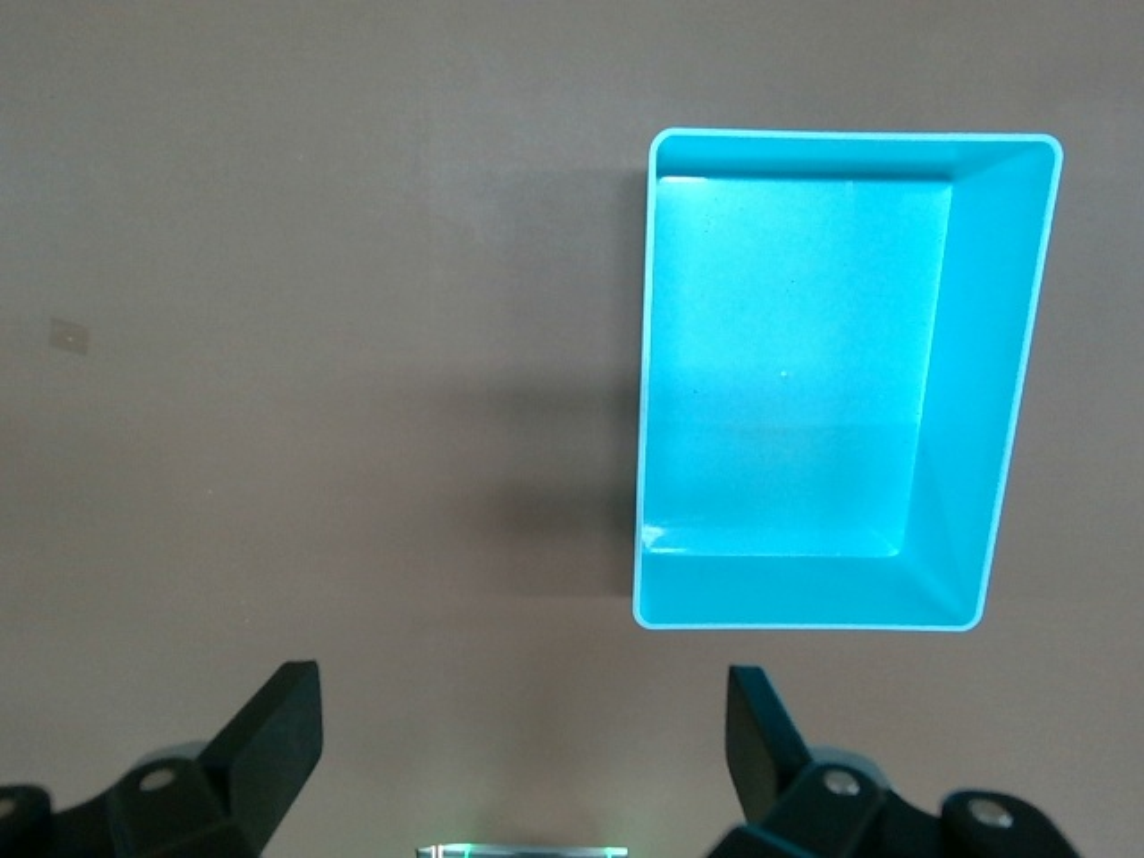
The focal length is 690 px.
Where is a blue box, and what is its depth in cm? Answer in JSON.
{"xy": [978, 394], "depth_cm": 46.6}
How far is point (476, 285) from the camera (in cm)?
51.9
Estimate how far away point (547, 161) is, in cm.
49.8
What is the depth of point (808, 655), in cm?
59.1
